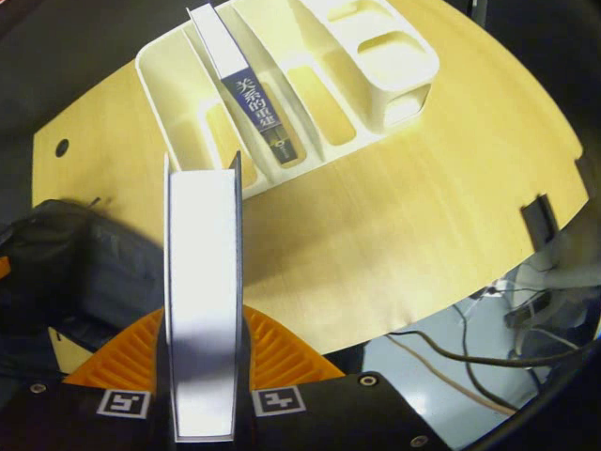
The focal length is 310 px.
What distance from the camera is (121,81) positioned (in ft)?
1.805

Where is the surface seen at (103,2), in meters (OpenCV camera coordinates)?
(-0.324, -0.483, 0.323)

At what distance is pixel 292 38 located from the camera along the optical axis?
0.418 m

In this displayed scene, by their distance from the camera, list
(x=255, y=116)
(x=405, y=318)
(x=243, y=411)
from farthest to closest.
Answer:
(x=405, y=318), (x=255, y=116), (x=243, y=411)

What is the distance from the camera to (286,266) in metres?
0.432

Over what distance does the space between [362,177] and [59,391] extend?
425 millimetres

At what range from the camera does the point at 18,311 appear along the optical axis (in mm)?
284

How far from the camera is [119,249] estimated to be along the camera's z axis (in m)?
0.432

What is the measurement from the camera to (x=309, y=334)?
0.412 m

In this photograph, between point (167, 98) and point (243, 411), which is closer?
point (243, 411)

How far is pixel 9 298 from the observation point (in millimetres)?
265

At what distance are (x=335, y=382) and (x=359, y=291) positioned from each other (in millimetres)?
337

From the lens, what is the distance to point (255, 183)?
1.499ft

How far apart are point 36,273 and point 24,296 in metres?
0.049

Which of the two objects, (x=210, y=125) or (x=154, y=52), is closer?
(x=154, y=52)

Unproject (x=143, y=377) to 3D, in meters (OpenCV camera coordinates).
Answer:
(-0.046, 0.061, 0.080)

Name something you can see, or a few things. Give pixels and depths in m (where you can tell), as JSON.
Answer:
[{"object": "blue-spined book", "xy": [247, 88], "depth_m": 0.251}, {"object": "schoolbag", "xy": [60, 256], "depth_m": 0.346}, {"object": "bookshelf", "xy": [285, 69]}]

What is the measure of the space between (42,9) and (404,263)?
77.8 centimetres
